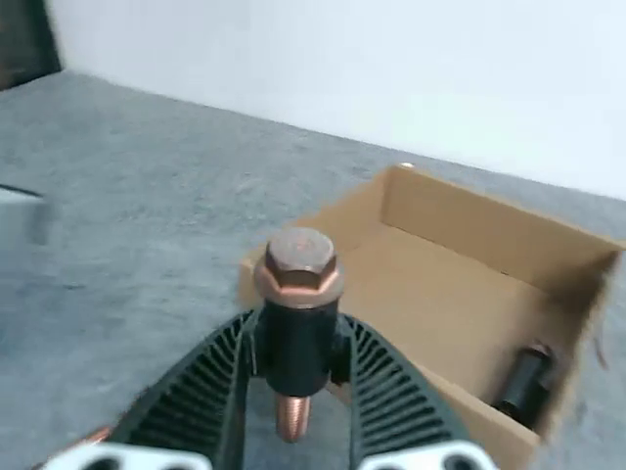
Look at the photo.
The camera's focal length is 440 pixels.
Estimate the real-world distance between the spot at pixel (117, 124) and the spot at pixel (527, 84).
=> About 0.421 m.
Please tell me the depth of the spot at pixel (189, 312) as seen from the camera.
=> About 0.266 m.
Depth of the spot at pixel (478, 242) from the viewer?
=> About 0.302 m.
